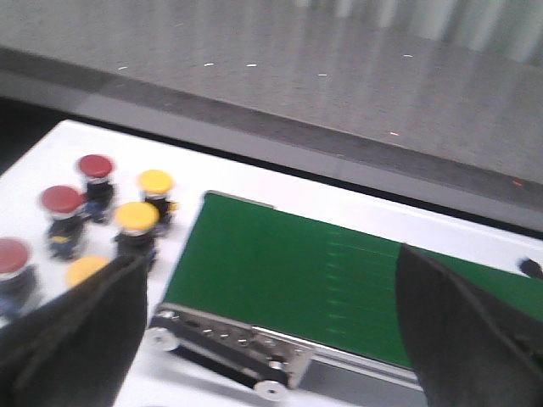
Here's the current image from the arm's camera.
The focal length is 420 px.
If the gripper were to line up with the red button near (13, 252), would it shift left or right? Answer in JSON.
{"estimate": "left"}
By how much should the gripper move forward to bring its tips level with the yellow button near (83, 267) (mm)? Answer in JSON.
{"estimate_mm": 203}
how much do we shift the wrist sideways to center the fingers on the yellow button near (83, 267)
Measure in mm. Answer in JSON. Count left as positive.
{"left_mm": 150}
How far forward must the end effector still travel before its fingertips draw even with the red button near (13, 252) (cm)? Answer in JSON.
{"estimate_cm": 20.6}
